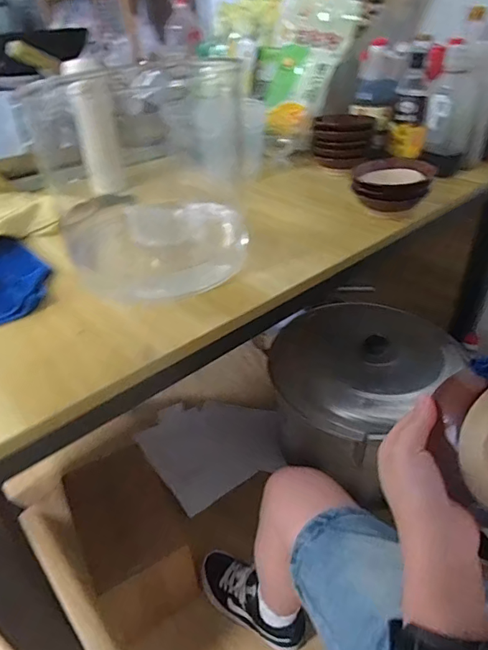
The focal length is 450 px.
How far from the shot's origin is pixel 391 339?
1038 millimetres

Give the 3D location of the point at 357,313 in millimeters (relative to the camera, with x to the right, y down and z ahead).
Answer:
(280, -30, 1102)

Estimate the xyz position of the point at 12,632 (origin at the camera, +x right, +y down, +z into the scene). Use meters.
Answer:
(-0.391, 0.519, 0.776)

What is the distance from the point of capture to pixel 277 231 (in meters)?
0.67

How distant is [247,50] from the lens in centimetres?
99.6

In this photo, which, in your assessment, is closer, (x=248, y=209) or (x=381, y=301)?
(x=248, y=209)

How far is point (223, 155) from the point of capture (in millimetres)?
823

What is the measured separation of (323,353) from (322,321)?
82 mm

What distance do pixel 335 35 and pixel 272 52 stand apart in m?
0.16

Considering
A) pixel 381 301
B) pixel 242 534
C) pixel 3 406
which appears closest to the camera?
pixel 3 406

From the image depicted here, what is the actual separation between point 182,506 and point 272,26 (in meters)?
1.10

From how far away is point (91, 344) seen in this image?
0.47m

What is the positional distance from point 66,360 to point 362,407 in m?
0.63

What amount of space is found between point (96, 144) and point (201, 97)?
0.671ft

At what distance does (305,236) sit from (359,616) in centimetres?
46.3

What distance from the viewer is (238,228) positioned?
2.110 ft

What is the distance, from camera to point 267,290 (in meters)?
0.54

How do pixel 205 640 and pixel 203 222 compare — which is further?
pixel 205 640

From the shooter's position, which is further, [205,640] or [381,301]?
[381,301]

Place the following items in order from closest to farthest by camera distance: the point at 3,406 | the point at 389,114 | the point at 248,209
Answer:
the point at 3,406 → the point at 248,209 → the point at 389,114

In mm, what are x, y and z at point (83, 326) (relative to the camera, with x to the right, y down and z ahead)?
(-177, 2, 492)

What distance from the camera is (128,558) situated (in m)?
0.96

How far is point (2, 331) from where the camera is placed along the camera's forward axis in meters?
0.49
